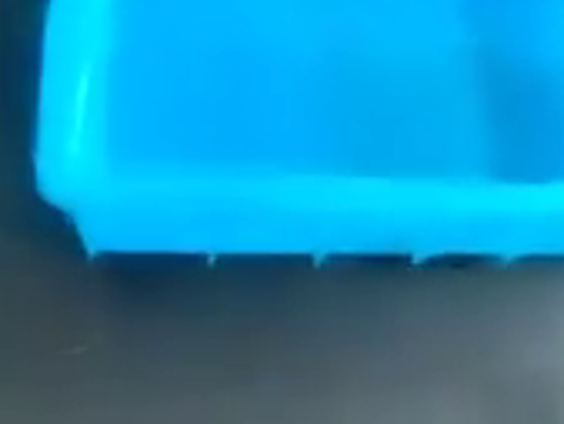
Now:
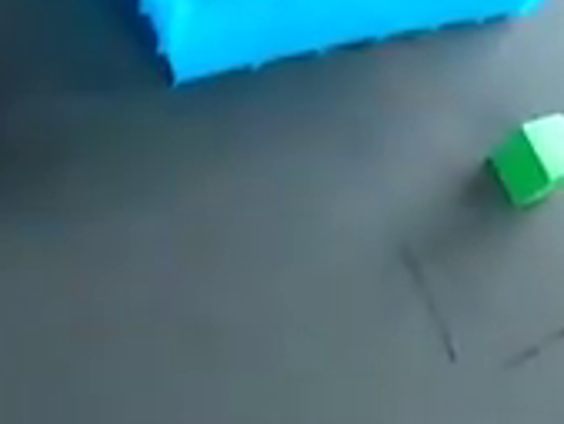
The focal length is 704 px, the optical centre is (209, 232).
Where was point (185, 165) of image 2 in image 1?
[67, 366]
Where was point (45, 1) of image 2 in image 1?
out of view
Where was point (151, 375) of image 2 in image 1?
out of view
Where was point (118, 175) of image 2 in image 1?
out of view
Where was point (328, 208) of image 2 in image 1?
out of view
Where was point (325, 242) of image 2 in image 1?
out of view
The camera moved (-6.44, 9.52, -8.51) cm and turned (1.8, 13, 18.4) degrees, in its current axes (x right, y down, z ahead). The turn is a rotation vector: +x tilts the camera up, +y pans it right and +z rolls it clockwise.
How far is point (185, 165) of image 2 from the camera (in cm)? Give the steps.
Same point in image 1: (67, 366)
Lens distortion: small
Corrected for the turn = (67, 366) rotated by (-1.8, -13, -18.4) degrees = (-50, 466)
Disparity in y = 466 − 165 = 301 px
Pixels from centre = 466 − 232 = 234 px
Depth = (focal length × move down − pixels from centre × move ahead) / disparity = (704 × 9.52 − 234 × (-8.51)) / 301 = (6702.08 − (-1991.34)) / 301 = 8693.42 / 301 = 28.9 cm
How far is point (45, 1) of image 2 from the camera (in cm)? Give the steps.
Same point in image 1: out of view, so can't triangulate
Estimated depth ≈ 30.4 cm
